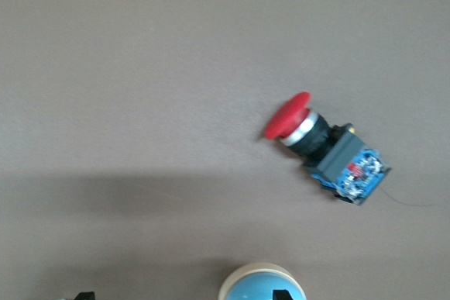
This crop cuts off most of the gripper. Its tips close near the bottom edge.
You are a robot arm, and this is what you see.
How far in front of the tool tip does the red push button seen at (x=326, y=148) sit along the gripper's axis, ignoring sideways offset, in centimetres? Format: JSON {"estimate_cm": 3.7}
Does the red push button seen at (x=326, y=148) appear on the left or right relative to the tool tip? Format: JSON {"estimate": "right"}
